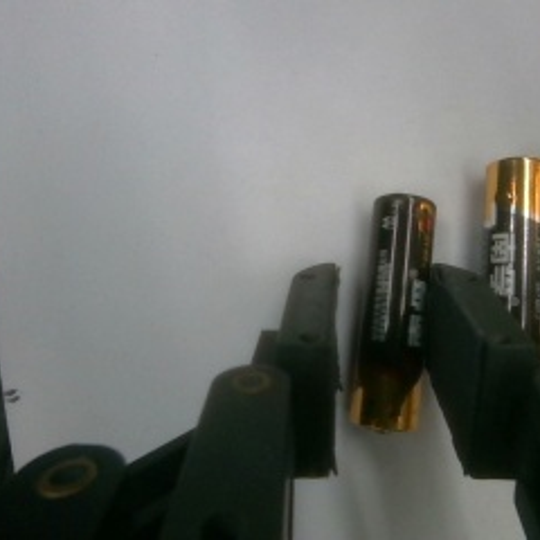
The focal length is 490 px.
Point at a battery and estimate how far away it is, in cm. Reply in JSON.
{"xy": [388, 363], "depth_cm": 9.1}
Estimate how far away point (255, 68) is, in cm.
12.0
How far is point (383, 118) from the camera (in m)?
0.12
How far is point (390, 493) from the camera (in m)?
0.11
